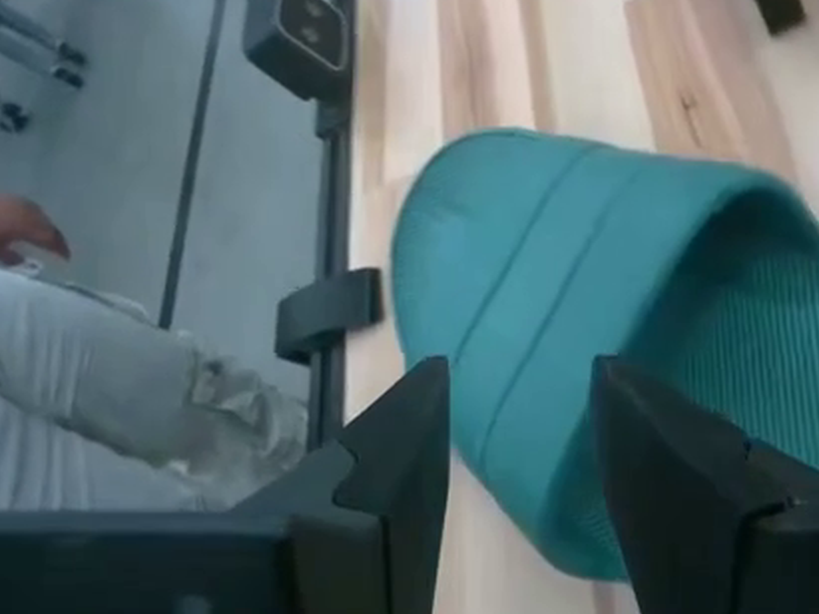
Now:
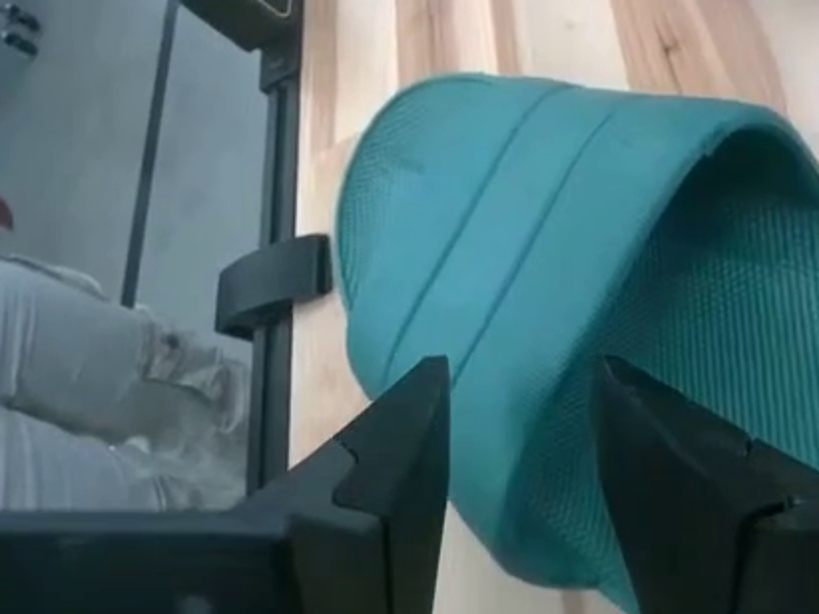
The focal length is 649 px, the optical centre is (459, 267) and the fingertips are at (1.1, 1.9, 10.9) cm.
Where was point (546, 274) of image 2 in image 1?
[582, 309]
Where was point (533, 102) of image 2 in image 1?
[570, 159]
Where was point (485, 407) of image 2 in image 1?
[530, 423]
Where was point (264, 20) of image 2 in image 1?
[319, 73]
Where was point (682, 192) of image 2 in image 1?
[697, 241]
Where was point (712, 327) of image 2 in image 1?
[725, 356]
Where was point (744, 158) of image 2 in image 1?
[750, 214]
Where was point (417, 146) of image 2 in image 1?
[466, 192]
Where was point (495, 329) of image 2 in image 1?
[538, 355]
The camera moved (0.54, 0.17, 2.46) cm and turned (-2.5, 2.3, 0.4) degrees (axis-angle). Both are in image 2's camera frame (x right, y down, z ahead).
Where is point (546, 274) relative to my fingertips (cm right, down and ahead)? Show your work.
Same point in image 1: (582, 309)
Lens distortion: small
Corrected for the turn = (582, 309) rotated by (2.5, -2.3, -0.4) degrees = (555, 280)
Shift in x = 555 − 546 = 9 px, too small to triangulate
Depth by eye ≈ 12.0 cm
Right of the camera = (x − centre x) × depth / focal length = (546 − 459) × 12.0 / 649 = 1.6 cm
Down from the camera = (y − centre y) × depth / focal length = (274 − 267) × 12.0 / 649 = 0.1 cm
From the fingertips = (right, down, depth) − fingertips = (1.6, 0.1, 12.0) − (1.1, 1.9, 10.9) = (0.5, -1.8, 1.1) cm
Is that point where the fingertips would close? no
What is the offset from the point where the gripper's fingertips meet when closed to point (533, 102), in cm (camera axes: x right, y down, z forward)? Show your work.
Same point in image 1: (570, 159)
Lens distortion: small
Corrected for the turn = (570, 159) rotated by (2.5, -2.3, -0.4) degrees = (543, 130)
Shift in y = 130 − 102 = 28 px
Pixels from centre = 130 − 267 = -137 px
Depth = (focal length × move down − pixels from centre × move ahead) / shift = (649 × 0.17 − (-137) × 2.46) / 28 = (110.33 − (-337.02)) / 28 = 447.35 / 28 = 16.0 cm
Right of the camera = (x − centre x) × depth / focal length = (533 − 459) × 16.0 / 649 = 1.8 cm
Down from the camera = (y − centre y) × depth / focal length = (102 − 267) × 16.0 / 649 = -4.1 cm
From the fingertips = (right, down, depth) − fingertips = (1.8, -4.1, 16.0) − (1.1, 1.9, 10.9) = (0.7, -6.0, 5.1) cm
Is that point where the fingertips would close? no
